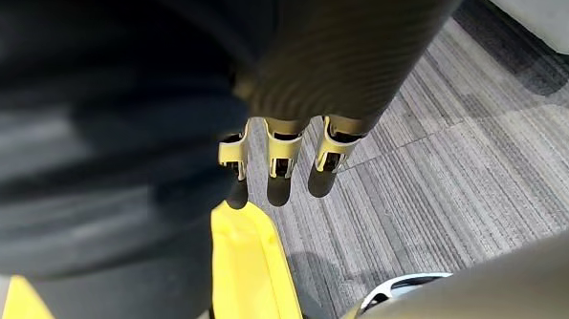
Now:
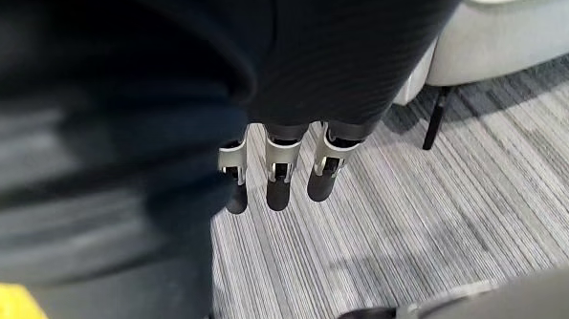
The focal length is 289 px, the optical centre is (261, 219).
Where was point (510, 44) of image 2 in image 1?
out of view
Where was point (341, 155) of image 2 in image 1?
on the gripper
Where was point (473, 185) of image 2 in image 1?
out of view
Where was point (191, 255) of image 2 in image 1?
on the gripper
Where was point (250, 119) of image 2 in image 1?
on the gripper
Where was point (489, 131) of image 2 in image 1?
out of view
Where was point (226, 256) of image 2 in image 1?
[330, 224]
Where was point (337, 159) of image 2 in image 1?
on the gripper
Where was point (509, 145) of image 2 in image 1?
out of view
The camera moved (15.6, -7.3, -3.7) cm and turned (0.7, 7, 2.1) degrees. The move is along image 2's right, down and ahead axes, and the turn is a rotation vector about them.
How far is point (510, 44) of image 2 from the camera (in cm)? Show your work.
Match in image 1: out of view, so can't triangulate
Depth by eye ≈ 37.4 cm
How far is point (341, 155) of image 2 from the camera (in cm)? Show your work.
Match in image 1: it moves with the camera, so can't triangulate
Depth by eye ≈ 13.3 cm
